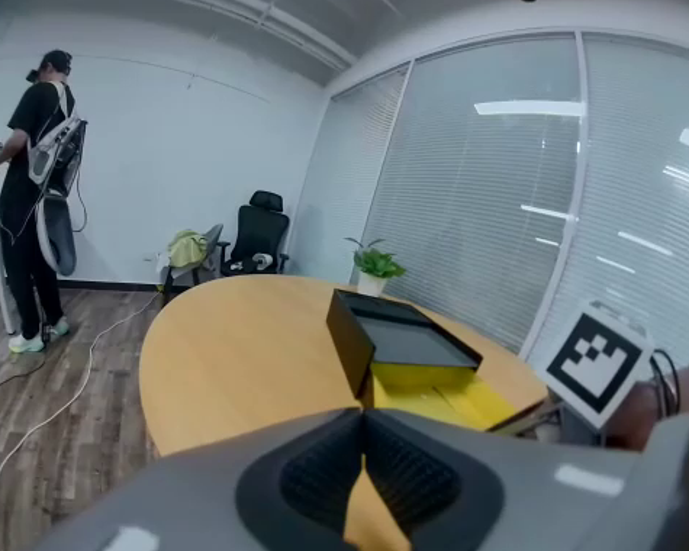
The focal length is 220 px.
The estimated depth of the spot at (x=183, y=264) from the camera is 58 in.
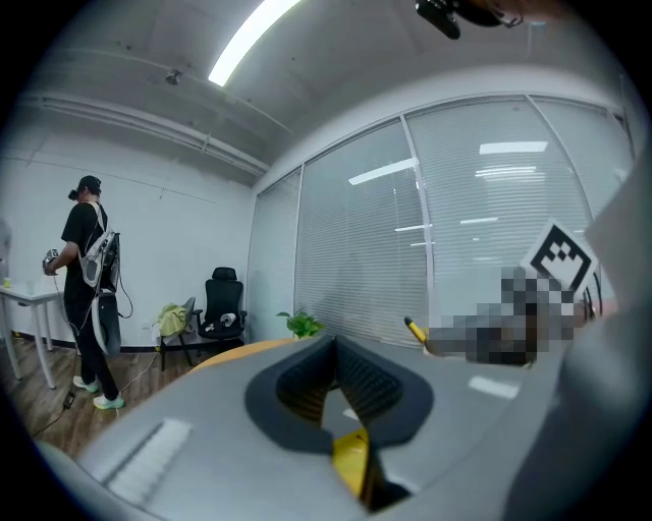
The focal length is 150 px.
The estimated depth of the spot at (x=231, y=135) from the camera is 72 in.
